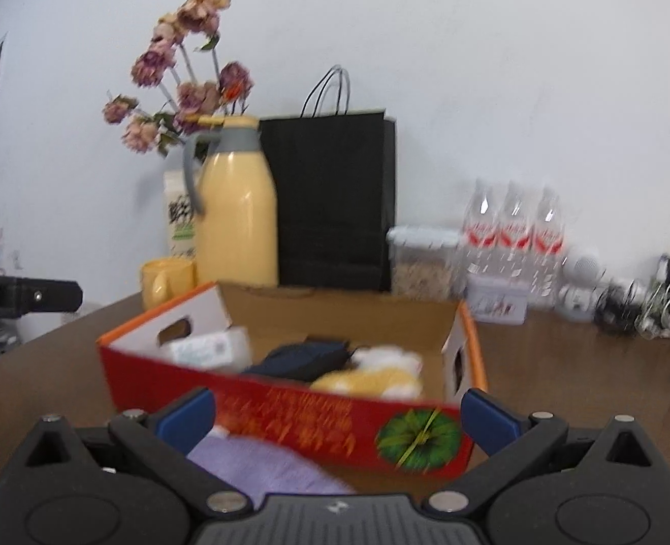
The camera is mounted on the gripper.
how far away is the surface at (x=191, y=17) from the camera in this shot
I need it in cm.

44.1 centimeters from the camera.

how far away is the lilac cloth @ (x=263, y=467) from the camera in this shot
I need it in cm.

20.9 centimeters from the camera.

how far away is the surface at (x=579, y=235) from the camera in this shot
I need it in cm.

61.2 centimeters from the camera.

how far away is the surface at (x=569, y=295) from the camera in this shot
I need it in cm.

60.2 centimeters from the camera.

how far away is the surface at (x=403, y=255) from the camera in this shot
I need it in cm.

60.9 centimeters from the camera.

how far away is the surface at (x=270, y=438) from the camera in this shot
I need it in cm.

26.6 centimeters from the camera.

